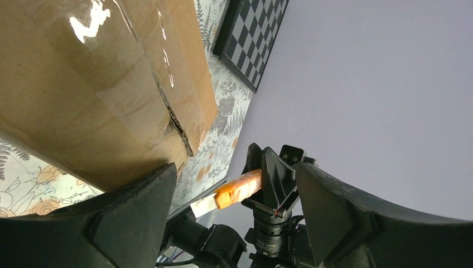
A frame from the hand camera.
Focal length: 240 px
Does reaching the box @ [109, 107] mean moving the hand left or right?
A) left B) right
A) left
